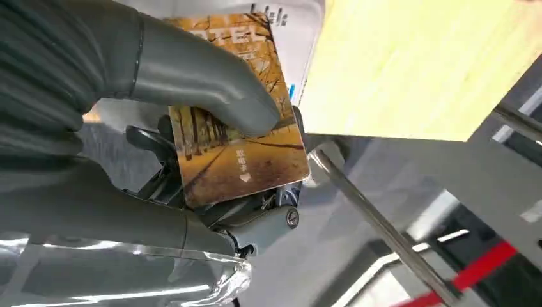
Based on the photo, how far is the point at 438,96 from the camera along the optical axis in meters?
0.333

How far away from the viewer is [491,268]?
0.994m

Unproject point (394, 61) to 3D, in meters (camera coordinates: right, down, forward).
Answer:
(0.118, -0.091, 0.264)

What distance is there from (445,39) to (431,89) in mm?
59

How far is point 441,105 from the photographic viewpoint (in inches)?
13.72

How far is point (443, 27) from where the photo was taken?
0.863ft

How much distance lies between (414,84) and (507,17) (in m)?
0.119

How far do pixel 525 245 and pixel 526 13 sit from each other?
667 mm

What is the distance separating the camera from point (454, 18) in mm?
262

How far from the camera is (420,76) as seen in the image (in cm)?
29.4

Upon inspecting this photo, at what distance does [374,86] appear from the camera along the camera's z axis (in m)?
0.275

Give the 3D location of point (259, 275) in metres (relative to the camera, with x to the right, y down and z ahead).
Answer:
(-0.095, 0.923, 2.125)

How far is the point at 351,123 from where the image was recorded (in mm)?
293

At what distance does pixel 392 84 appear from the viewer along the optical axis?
0.283 m

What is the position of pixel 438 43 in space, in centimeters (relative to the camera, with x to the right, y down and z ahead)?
(16.7, -11.2, 27.4)
